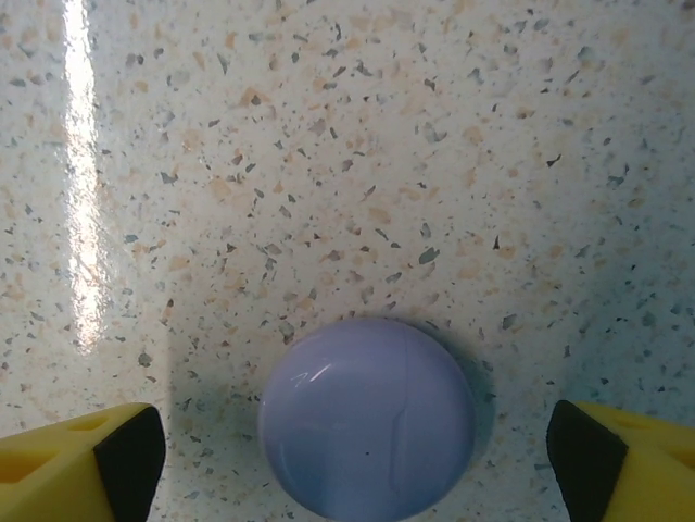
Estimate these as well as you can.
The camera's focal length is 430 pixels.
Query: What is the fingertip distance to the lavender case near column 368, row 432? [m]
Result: 0.005 m
